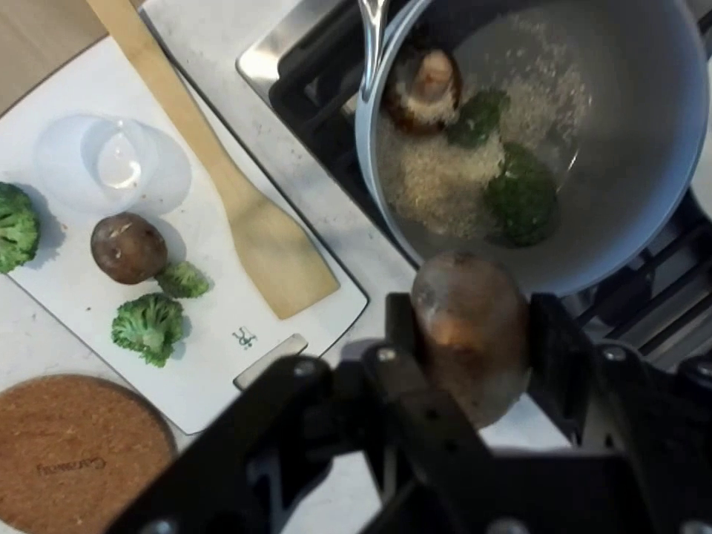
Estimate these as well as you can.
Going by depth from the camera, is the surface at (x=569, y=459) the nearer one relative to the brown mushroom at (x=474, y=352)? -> yep
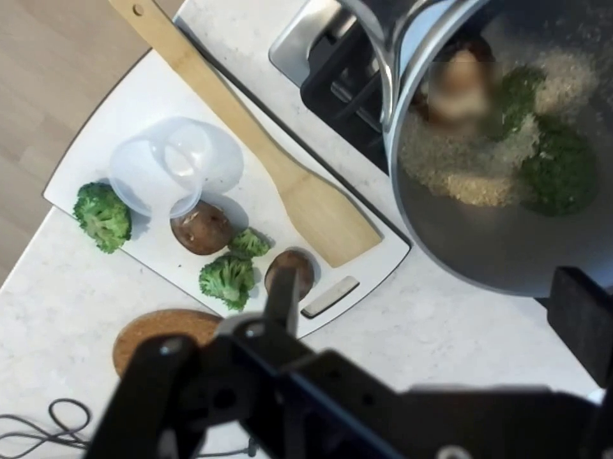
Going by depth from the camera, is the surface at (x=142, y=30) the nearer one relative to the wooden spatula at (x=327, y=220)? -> yep
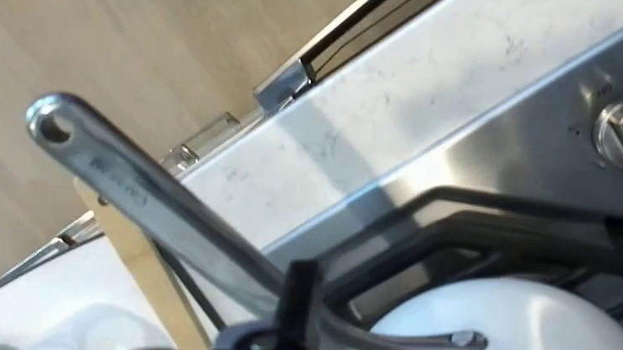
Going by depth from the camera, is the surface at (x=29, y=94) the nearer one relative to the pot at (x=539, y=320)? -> nope
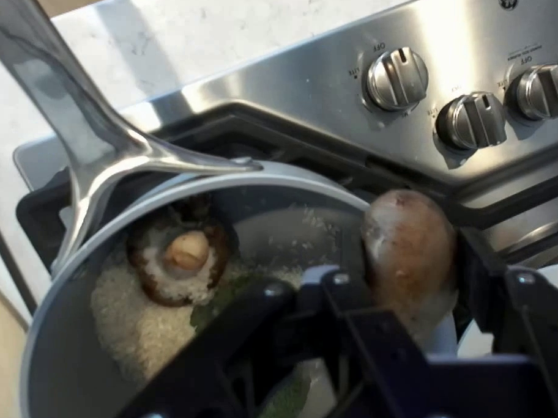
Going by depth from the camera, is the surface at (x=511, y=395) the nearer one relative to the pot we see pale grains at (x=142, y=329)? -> yep
